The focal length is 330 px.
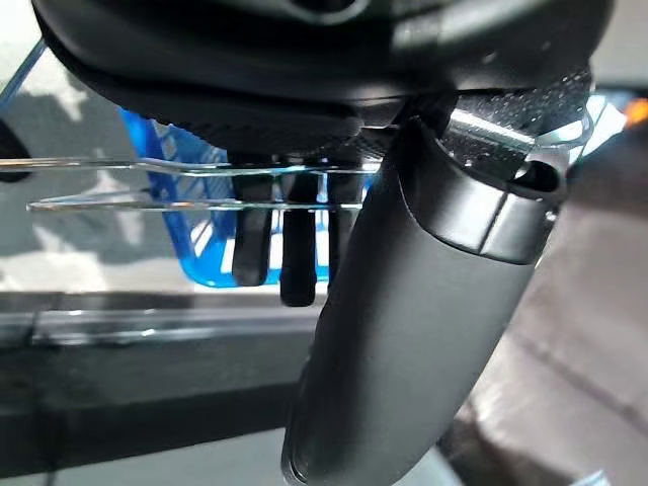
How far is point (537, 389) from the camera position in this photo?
0.827 meters

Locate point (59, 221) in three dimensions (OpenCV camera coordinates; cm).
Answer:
(-46.6, -3.0, 55.7)

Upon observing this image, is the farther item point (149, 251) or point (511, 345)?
point (511, 345)

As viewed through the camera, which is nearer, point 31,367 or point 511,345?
point 31,367

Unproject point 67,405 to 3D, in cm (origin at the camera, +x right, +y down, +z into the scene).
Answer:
(-44.0, 27.8, 54.0)

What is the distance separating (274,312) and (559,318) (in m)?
0.641

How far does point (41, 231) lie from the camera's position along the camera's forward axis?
553mm

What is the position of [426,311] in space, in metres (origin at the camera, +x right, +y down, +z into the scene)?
(0.020, 0.015, 0.069)

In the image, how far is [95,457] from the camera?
599mm

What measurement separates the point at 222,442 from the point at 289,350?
0.248 m

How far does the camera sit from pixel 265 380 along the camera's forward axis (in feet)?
2.215

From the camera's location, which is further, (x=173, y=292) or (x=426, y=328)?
(x=173, y=292)

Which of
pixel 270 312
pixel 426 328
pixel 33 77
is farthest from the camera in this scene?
pixel 270 312

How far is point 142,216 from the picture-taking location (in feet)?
1.965

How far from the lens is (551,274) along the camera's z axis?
80.1 centimetres

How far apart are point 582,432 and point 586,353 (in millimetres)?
218

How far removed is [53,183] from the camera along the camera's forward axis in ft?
1.738

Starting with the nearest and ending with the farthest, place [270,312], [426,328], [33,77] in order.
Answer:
[426,328]
[33,77]
[270,312]

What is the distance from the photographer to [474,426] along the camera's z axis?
0.905m

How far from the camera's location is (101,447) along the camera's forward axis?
59.6 centimetres

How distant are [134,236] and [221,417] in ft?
1.322

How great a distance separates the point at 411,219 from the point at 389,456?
0.062m

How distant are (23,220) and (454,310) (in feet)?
2.338
